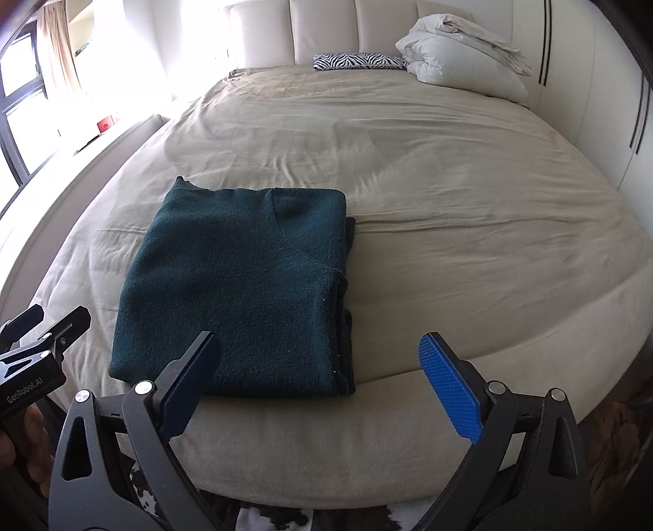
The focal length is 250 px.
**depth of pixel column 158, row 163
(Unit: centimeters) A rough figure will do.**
51 cm

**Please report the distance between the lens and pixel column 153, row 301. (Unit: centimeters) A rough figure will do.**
23 cm

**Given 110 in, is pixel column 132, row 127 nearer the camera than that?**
Yes

